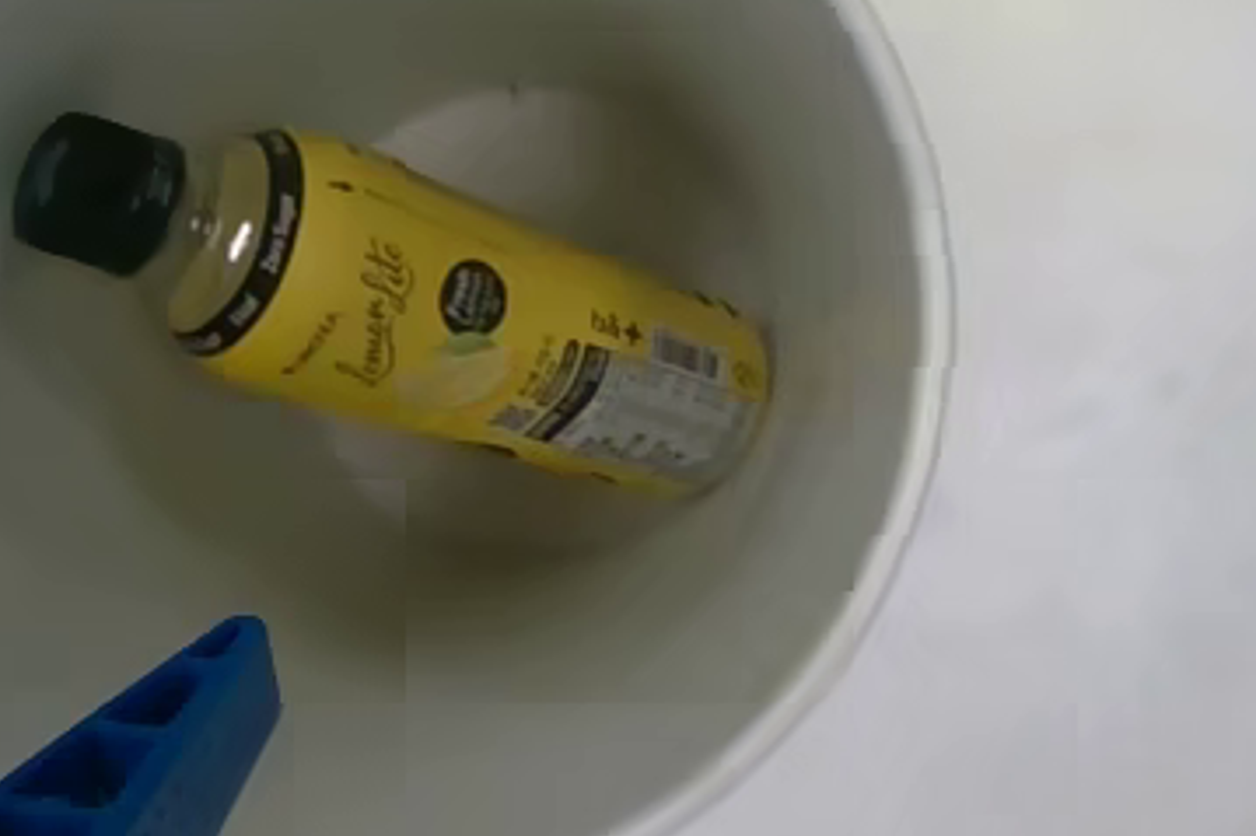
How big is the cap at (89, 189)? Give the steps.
Actual size ≈ 3.1 cm
Edges: (22, 167), (168, 216)
Apparent size = √((168 − 22)² + (216 − 167)²) = 154 px
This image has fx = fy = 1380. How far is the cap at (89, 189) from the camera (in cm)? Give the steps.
Distance = focal length × actual size ÷ apparent size = 1380 × 3.1 ÷ 154 = 27.8 cm
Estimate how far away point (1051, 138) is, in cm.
47.0
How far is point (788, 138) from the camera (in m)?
0.33
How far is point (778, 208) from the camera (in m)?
0.39
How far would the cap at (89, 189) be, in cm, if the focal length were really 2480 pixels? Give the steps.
Distance = focal length × actual size ÷ apparent size = 2480 × 3.1 ÷ 154 = 49.9 cm
